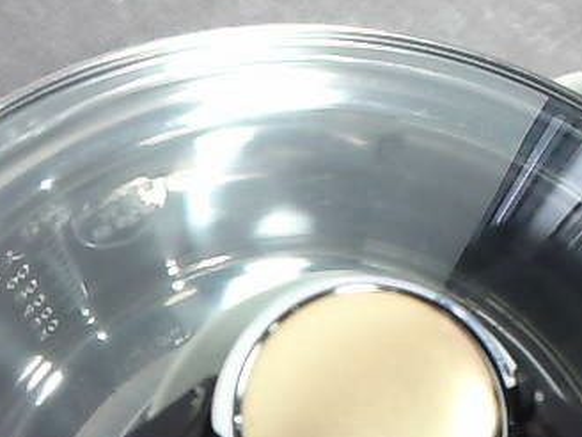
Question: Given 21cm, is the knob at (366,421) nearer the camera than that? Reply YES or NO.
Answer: YES

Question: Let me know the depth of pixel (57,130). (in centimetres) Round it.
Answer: 21cm

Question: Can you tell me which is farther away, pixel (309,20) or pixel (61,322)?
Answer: pixel (309,20)

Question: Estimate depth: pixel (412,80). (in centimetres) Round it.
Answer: 22cm

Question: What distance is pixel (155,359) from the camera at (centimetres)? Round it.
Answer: 23cm

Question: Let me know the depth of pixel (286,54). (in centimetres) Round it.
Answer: 22cm

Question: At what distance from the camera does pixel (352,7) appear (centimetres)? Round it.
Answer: 42cm

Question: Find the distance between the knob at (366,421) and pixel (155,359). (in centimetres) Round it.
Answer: 13cm

